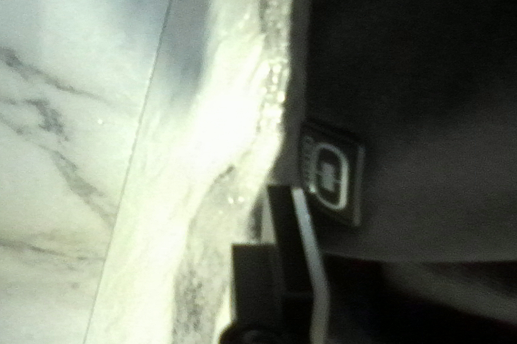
From where the picture was taken, the small label at column 332, row 151 is about 163 mm away.
The physical width of the small label at column 332, row 151 comes out to 15 mm.
End to end, the small label at column 332, row 151 spans about 21 mm.
